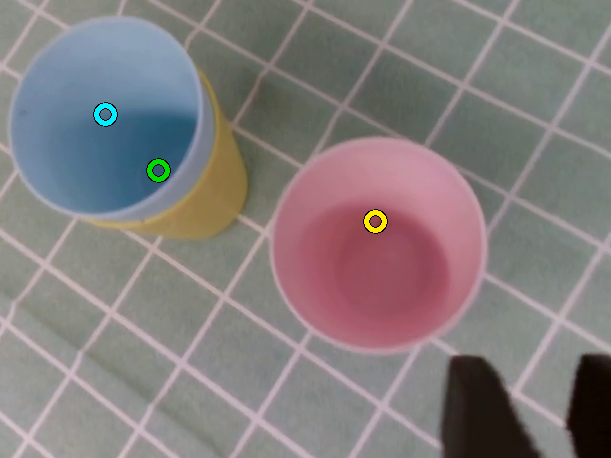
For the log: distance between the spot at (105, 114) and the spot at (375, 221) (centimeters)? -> 14.0
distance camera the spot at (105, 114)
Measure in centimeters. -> 27.1
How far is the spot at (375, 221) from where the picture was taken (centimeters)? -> 29.1
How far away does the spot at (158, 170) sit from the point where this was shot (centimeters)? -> 30.3
